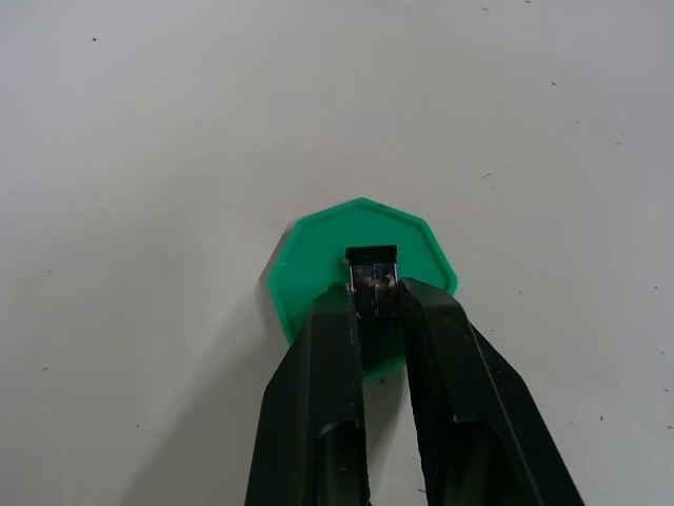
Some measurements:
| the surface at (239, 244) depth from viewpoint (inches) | 4.7 |
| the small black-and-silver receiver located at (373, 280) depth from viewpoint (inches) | 4.0 |
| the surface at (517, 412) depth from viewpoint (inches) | 2.4 |
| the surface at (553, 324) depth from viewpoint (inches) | 4.2 |
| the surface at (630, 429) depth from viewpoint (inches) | 3.8 |
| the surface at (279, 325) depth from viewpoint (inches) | 4.3 |
